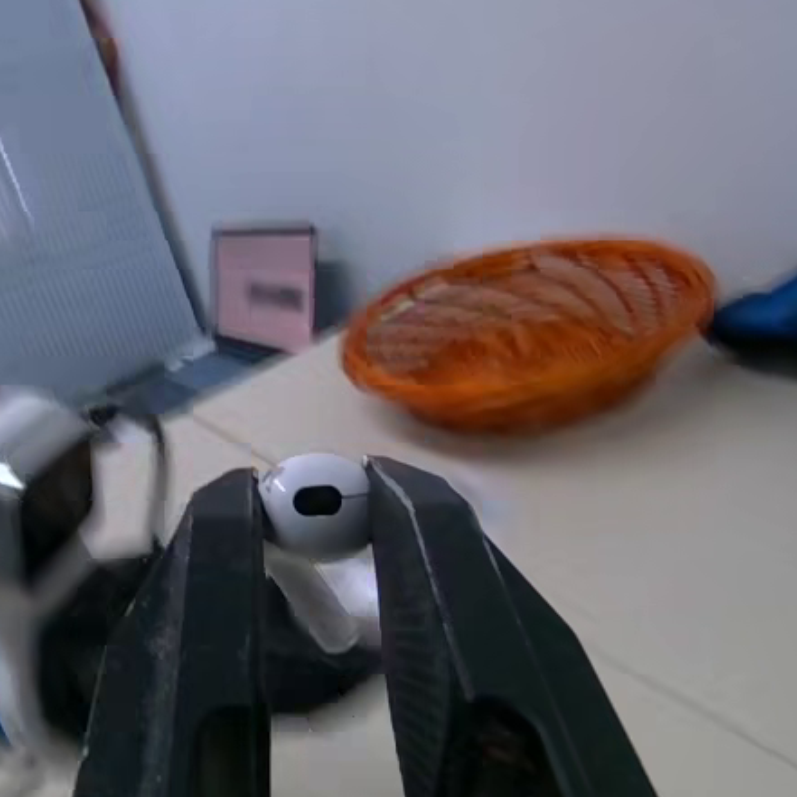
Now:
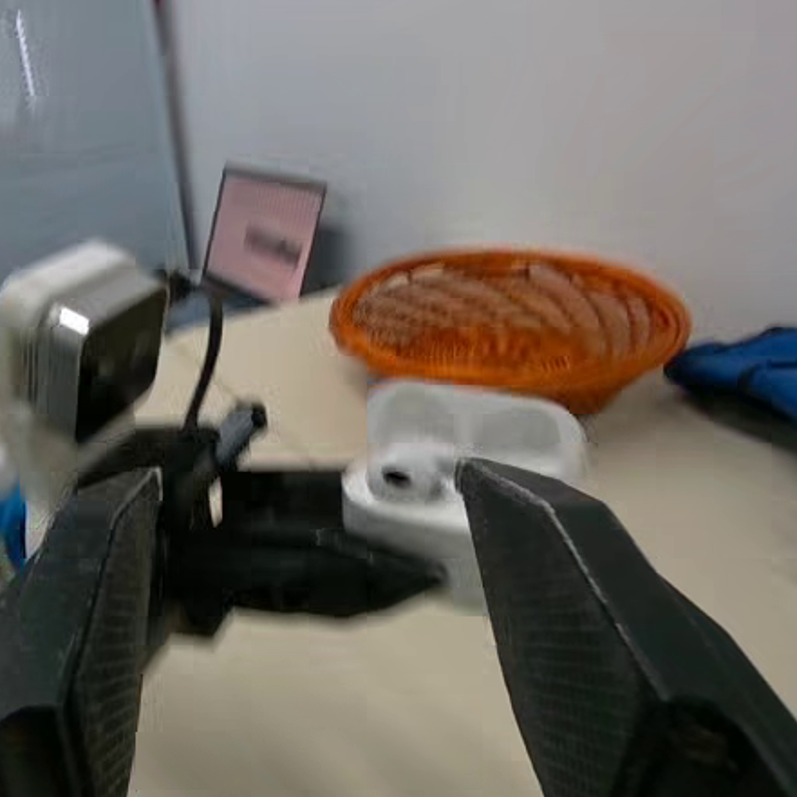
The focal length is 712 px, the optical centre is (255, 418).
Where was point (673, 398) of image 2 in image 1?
[723, 361]
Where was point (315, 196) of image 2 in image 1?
[305, 237]
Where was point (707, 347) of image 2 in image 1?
[746, 299]
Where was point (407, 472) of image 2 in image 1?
moved
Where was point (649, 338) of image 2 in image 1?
[676, 304]
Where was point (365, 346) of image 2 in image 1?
[381, 377]
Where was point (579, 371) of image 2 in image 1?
[609, 354]
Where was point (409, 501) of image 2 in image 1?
moved
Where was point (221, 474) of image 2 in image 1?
moved
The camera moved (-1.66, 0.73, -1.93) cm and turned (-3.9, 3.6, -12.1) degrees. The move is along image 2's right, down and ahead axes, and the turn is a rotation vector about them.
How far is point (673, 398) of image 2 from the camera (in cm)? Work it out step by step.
Same point in image 1: (723, 361)
Lens distortion: small
With the camera's turn undone = (723, 361) rotated by (3.9, -3.6, 12.1) degrees = (669, 407)
Disparity in y = 407 - 398 = 9 px, too small to triangulate
Depth by eye: about 55.2 cm
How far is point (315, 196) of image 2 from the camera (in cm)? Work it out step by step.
Same point in image 1: (305, 237)
Lens distortion: small
With the camera's turn undone = (305, 237) rotated by (3.9, -3.6, 12.1) degrees = (304, 196)
Disparity in x = 304 - 315 = -11 px
Pixels from centre = 304 - 255 = 49 px
Depth = (focal length * move right - pixels from centre * move ahead) / disparity = (712 * (-1.66) - 49 * (-1.93)) / (-11) = (-1181.92 - (-94.57)) / (-11) = -1087.35 / (-11) = 98.8 cm
